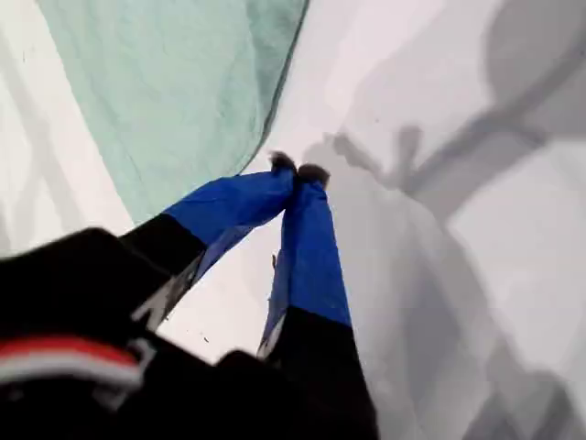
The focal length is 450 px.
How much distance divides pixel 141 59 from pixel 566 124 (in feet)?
0.805

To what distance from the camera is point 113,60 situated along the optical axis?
1.044ft

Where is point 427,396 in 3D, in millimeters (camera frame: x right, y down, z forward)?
(56, 73, 186)

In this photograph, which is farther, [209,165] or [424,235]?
[209,165]

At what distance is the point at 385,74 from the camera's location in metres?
0.188

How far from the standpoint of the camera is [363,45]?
0.636 ft

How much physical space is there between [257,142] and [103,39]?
6.74 inches

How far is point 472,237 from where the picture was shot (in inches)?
6.70

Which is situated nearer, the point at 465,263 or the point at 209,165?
the point at 465,263

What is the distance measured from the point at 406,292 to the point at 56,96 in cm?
37.5

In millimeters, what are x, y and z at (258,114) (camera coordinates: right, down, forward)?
(-16, -55, 234)

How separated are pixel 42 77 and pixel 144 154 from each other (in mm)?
217

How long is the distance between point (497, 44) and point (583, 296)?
9.1cm

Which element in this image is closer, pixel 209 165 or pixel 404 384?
pixel 404 384

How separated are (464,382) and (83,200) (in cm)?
33.9

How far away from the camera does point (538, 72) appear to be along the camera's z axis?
0.153m

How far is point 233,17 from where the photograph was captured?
23.2 cm

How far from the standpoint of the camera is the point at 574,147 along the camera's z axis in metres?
0.148

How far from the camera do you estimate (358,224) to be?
201mm

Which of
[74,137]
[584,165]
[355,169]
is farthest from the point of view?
[74,137]

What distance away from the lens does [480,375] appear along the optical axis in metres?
0.172

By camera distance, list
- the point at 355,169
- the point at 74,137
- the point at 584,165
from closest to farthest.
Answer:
the point at 584,165 → the point at 355,169 → the point at 74,137

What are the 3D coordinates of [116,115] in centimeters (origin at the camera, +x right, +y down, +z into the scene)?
(-12.3, -7.4, 32.0)
